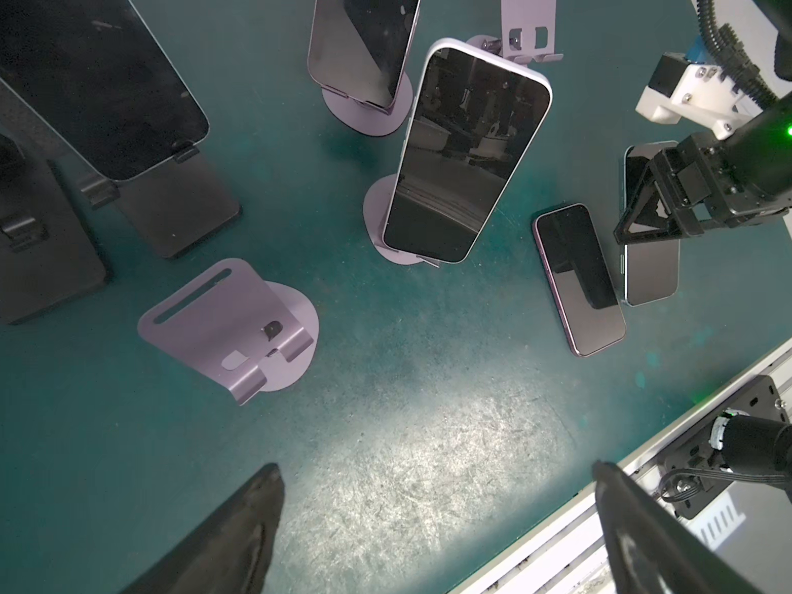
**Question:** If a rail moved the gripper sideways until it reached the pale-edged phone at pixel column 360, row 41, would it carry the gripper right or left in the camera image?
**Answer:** Left.

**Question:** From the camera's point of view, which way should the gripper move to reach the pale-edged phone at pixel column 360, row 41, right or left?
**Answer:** Left.

